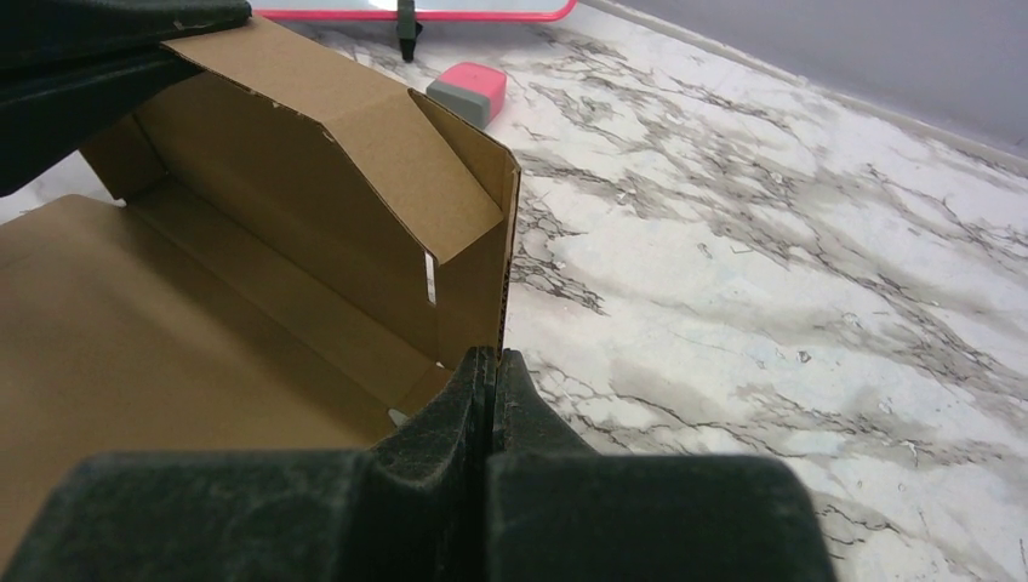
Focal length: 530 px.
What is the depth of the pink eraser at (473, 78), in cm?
38.0
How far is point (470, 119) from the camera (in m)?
0.349
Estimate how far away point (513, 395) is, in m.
0.105
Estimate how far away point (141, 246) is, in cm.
26.1
